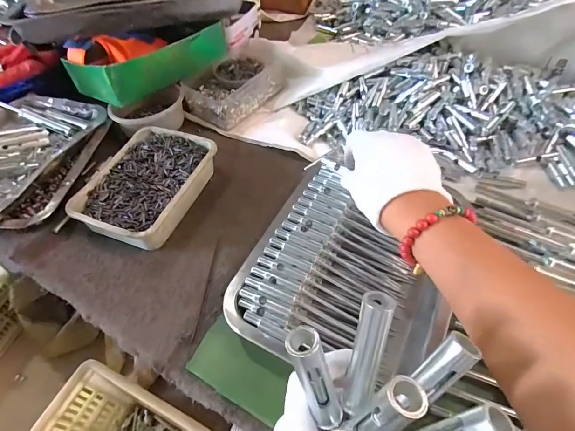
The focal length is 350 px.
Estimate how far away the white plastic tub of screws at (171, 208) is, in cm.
46.6
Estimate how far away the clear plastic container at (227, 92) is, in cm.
58.8
